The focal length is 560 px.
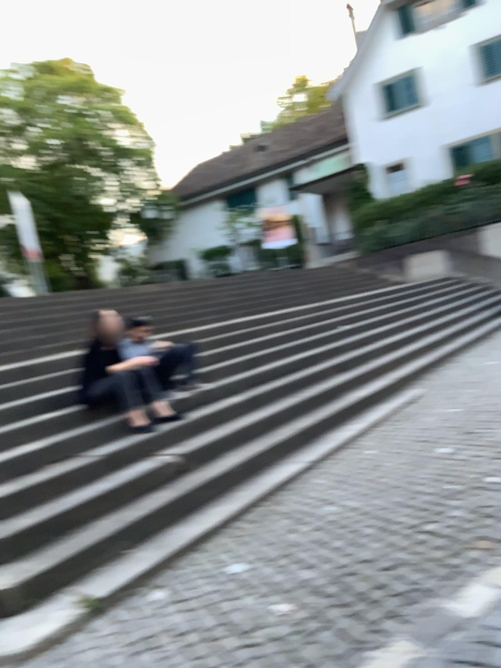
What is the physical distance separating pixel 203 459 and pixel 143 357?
3.43ft

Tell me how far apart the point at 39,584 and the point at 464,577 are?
6.91 ft

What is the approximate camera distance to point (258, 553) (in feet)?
10.3

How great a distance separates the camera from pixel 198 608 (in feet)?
8.84

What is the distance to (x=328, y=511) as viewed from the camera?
11.6ft

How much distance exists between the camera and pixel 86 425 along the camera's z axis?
464 centimetres

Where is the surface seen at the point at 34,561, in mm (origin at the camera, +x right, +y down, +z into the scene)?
(-1151, 1252, 3002)

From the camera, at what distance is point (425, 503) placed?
3.40 metres

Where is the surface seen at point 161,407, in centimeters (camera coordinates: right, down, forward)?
(-78, 71, 500)

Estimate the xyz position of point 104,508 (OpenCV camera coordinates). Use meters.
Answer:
(-0.93, 1.17, 3.61)

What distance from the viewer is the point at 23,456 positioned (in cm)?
405

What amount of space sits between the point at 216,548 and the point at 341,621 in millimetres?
1075

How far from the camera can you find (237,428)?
498 centimetres

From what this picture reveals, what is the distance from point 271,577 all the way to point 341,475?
57.4 inches

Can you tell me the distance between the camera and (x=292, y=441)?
4.91 m

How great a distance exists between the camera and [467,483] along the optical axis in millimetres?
3602

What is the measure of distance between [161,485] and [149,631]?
1469mm
